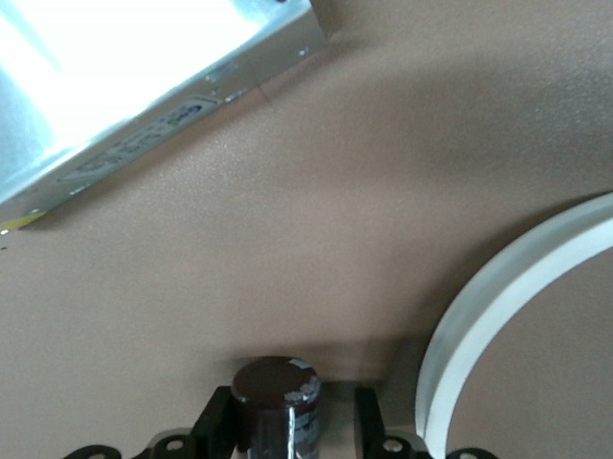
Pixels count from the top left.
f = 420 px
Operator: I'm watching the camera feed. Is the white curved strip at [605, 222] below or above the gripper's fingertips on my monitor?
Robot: above
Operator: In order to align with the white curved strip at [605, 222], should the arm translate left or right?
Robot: right
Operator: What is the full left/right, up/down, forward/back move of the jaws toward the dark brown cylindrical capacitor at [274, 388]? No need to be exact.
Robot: left: 5 millimeters, then up: 23 millimeters, then back: 22 millimeters
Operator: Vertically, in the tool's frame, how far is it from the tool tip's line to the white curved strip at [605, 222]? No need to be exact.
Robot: up: 78 millimeters
